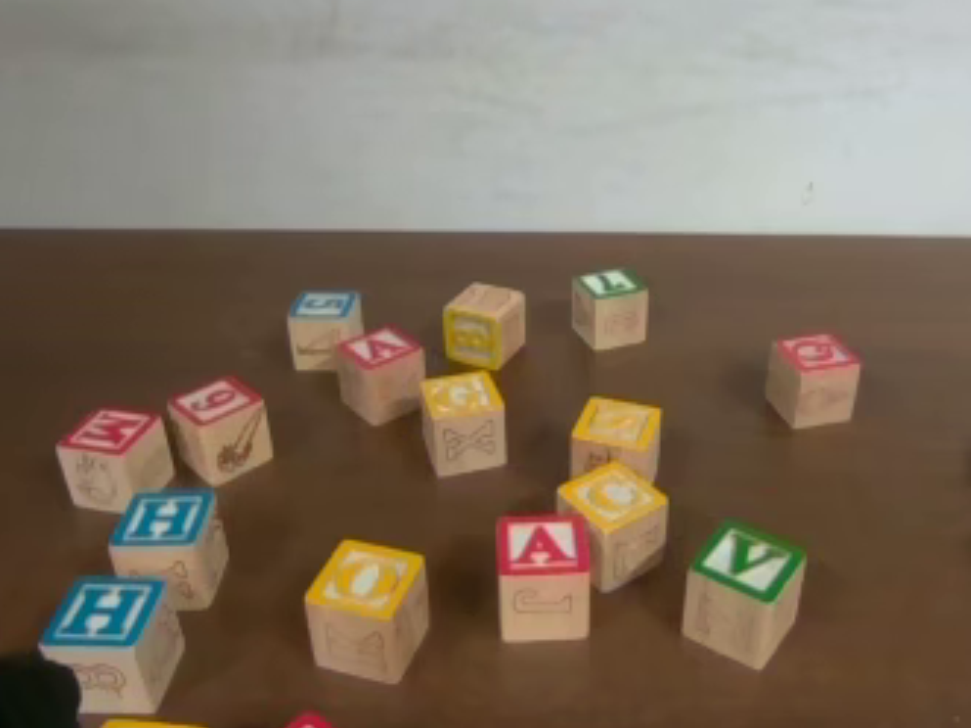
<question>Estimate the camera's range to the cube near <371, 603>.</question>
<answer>Depth: 0.297 metres.</answer>
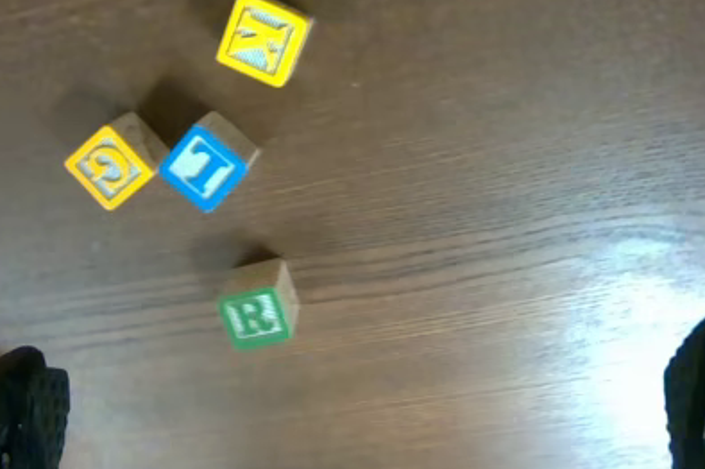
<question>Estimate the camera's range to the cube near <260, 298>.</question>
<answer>Depth: 0.278 metres.</answer>
